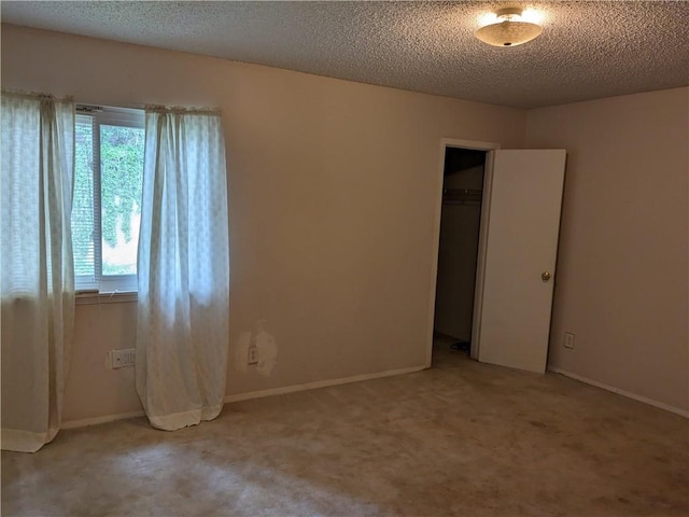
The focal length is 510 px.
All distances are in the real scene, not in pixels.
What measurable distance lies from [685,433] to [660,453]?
44 centimetres

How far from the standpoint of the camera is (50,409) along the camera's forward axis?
2832 mm

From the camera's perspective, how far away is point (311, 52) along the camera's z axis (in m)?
2.97

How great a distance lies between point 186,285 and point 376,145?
1.75 meters

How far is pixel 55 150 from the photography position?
271 cm

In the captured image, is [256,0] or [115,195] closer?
[256,0]

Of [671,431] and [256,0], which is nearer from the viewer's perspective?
[256,0]

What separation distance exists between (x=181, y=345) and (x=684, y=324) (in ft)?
11.2

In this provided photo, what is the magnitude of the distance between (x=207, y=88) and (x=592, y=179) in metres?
3.04

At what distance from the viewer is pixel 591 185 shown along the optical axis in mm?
4098

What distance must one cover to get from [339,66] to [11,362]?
2579 millimetres

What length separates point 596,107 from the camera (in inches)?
158

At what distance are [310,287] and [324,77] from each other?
1496 mm

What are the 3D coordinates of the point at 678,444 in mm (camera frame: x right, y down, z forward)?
(2049, 1138, 3100)

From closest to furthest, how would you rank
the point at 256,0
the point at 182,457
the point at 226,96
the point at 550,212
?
1. the point at 256,0
2. the point at 182,457
3. the point at 226,96
4. the point at 550,212

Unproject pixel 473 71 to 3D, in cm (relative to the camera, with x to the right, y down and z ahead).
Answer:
(84, -122, 331)

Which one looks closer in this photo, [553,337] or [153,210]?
[153,210]

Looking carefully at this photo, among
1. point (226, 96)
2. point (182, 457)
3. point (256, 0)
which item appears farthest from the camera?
point (226, 96)

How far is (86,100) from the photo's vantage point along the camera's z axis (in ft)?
9.36

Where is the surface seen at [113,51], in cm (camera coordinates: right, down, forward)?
(-132, -119, 289)

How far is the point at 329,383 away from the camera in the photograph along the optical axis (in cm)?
387

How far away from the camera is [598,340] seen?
406 centimetres

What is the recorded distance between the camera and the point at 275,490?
2438 mm
